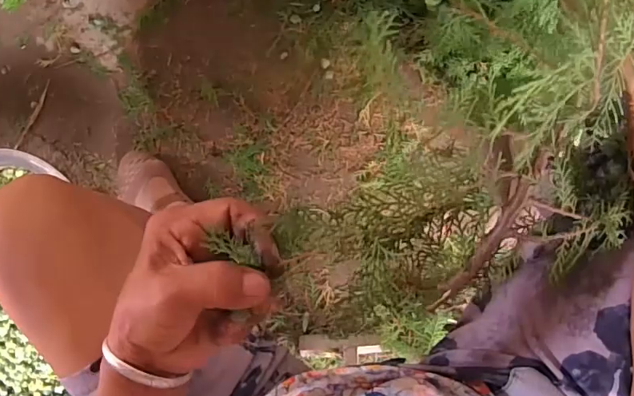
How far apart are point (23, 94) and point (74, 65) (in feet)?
0.395

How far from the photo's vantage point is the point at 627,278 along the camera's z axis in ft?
0.951

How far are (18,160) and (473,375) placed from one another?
676 mm

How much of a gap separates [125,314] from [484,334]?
11.94 inches

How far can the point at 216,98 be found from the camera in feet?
2.464

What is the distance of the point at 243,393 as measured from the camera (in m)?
0.378

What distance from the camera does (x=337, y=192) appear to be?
28.86 inches

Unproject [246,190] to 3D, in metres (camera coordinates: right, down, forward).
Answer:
(-0.107, -0.011, 0.745)

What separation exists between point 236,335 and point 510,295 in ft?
0.842

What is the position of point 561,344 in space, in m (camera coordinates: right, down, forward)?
(0.189, 0.113, 0.332)

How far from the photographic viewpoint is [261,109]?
74.0 cm

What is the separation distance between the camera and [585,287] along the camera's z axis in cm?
32.8

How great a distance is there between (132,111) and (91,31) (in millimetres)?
178

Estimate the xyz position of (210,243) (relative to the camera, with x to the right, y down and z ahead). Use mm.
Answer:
(-58, 25, 263)

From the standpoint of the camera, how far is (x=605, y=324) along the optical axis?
307 millimetres

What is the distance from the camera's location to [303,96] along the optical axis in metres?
0.733

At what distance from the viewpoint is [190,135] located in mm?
755
